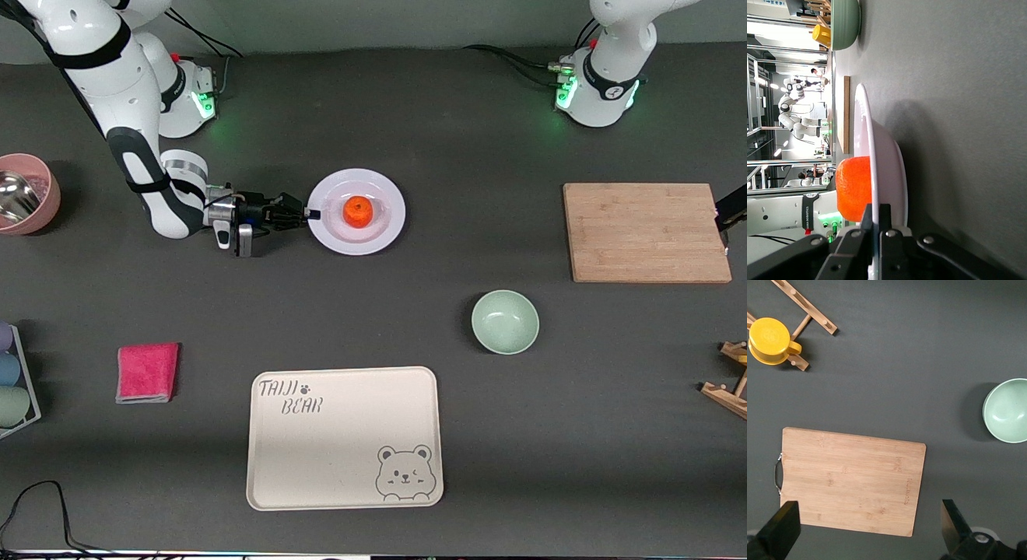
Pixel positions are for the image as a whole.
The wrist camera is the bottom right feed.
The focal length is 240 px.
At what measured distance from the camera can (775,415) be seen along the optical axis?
0.562 meters

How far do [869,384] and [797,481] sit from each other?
0.288m

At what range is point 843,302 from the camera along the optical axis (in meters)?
0.519

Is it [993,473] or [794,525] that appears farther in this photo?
[993,473]

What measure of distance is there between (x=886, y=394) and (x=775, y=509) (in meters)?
0.402

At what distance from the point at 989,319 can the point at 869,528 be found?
0.556 metres

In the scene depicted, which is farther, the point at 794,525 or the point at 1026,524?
the point at 1026,524

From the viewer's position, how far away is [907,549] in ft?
2.017

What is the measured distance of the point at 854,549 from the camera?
61.7 centimetres

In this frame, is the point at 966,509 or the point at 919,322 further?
the point at 966,509

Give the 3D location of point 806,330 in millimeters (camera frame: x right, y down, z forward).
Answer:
(-175, -196, 529)

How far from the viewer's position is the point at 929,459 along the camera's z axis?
573 millimetres

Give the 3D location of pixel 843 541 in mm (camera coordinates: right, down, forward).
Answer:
(-112, 314, 614)

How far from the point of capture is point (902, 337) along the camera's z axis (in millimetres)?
529

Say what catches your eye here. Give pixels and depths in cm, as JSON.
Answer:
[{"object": "cutting board", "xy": [852, 480], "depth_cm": 57.2}]

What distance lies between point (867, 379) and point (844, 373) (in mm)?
53

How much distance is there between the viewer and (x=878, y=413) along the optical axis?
0.557 m

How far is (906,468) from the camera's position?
56.3 cm
